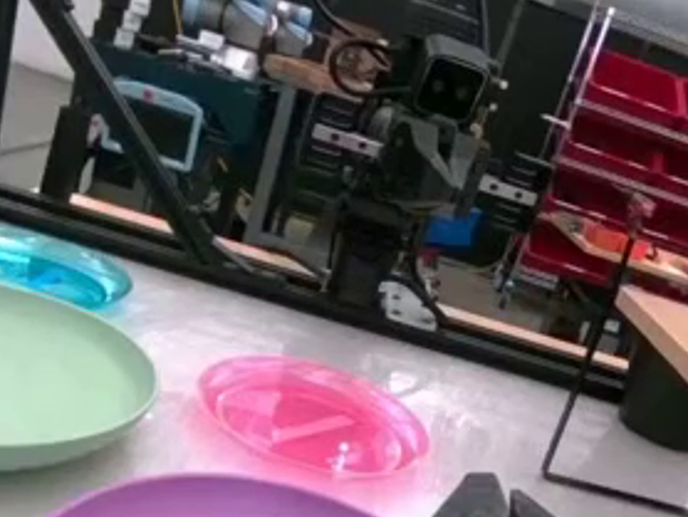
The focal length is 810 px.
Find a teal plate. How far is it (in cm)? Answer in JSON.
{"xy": [1, 253], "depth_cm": 60.2}
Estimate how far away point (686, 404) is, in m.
0.67
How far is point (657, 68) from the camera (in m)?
3.48
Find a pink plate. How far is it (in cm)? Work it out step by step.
Location: (293, 406)
Edge pixels: (201, 379), (424, 453)
Span in the image = √((424 − 201)² + (453 − 379)²) = 235 px
Real span ≈ 15.0 cm
Distance from the camera = focal length × real span / span in the image = 810 × 15.0 / 235 = 51.7 cm
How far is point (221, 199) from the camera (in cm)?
219.1
